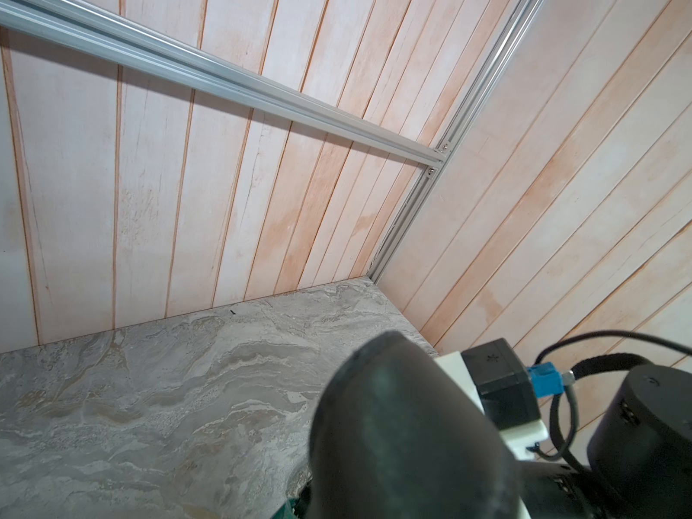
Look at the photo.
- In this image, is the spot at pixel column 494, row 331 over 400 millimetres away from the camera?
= yes
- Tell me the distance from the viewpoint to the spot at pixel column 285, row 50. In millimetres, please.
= 365
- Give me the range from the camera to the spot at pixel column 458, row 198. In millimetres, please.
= 698
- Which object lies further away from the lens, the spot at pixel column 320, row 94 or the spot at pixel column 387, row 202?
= spot at pixel column 387, row 202
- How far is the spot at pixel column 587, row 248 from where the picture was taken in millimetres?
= 553
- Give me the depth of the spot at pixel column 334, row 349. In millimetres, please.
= 591
